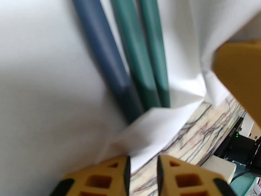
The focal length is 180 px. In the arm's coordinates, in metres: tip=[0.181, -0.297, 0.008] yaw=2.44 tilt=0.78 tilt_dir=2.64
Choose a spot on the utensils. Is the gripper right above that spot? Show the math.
Utensils: pixel (138, 34)
Spot straight below the gripper: (134, 155)
Gap right in the image ~ 0.000 m
Gap up in the image ~ 0.065 m
Image right, in the arm's axes = (cos(yaw), sin(yaw)) = (cos(2.44), sin(2.44)) = (-0.764, 0.645)
Image up, in the arm's axes = (-sin(yaw), cos(yaw)) = (-0.645, -0.764)
Move = gap right * image right + gap up * image up = 0.000 * (-0.764, 0.645) + 0.065 * (-0.645, -0.764) = (-0.042, -0.050) m
New position = tip + move = (0.181, -0.297) + (-0.042, -0.050) = (0.139, -0.347) m
Distance to move = sqrt((-0.042)**2 + (-0.050)**2) = 0.065 m
Lined up (within 0.02 m)? 0.065 >= 0.02, so no
